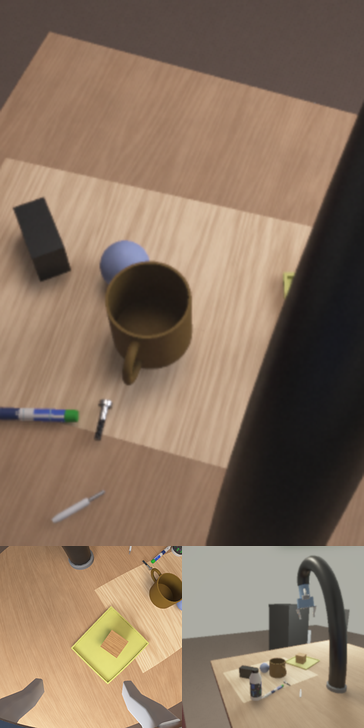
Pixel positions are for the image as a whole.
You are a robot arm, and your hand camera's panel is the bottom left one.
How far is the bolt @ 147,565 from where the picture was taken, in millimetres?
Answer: approximately 365 millimetres
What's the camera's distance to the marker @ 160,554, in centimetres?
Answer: approximately 35.5 centimetres
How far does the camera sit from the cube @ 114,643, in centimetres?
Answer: approximately 33.9 centimetres
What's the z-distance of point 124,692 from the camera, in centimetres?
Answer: approximately 10.5 centimetres
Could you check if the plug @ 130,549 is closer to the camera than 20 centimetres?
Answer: nope
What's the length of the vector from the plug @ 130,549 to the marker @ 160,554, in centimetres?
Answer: approximately 11.3 centimetres
